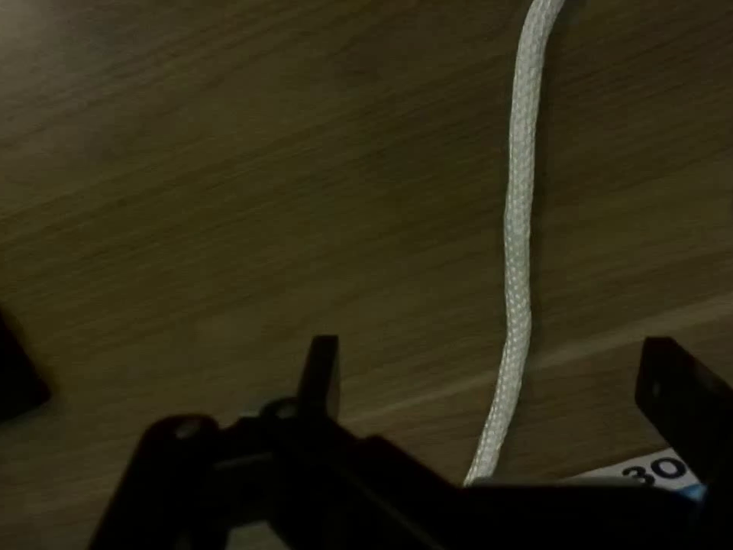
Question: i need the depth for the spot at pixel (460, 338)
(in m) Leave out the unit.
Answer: 0.321

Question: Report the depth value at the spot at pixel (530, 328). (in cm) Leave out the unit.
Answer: 30.9

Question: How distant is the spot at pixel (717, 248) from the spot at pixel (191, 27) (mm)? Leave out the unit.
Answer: 304

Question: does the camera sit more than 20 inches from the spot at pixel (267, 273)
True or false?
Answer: false

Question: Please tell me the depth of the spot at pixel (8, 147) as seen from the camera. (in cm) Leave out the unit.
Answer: 30.8

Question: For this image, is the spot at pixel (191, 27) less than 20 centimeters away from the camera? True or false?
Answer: false

